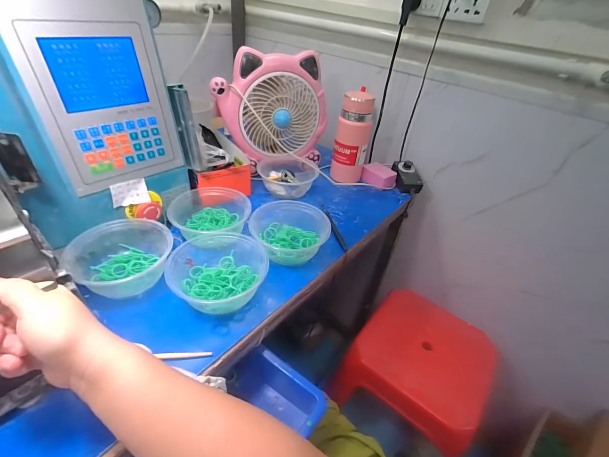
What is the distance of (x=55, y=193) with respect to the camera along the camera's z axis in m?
0.399

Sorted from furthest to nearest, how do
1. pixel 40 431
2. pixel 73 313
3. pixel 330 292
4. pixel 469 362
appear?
pixel 330 292 > pixel 469 362 > pixel 40 431 > pixel 73 313

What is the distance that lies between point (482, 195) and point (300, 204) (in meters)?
0.675

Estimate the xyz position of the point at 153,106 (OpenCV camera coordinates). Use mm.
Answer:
(-227, -183, 450)

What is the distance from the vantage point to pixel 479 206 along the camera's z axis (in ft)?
3.074

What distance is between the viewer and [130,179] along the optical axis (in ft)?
1.518

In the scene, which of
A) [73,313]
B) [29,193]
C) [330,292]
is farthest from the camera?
[330,292]

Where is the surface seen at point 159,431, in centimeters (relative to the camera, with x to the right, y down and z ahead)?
(-11.5, 16.1, 23.8)

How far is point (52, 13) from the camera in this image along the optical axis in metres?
0.344

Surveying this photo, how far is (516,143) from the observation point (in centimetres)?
81.1

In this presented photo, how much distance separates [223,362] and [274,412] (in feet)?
0.495

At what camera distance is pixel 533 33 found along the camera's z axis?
559mm

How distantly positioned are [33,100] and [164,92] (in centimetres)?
15.8

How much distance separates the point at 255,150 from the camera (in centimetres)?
70.0

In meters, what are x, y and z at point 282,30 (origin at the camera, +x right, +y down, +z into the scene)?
(-0.066, -0.580, 0.881)

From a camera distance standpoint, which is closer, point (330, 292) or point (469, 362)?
point (469, 362)

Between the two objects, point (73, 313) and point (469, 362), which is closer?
point (73, 313)

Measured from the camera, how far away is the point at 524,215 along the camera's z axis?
708 mm

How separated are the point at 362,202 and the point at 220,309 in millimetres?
421

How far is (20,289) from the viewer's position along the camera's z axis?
0.235 m

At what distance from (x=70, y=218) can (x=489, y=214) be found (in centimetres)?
98.4

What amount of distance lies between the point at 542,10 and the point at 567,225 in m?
0.392

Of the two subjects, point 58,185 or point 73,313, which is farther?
point 58,185
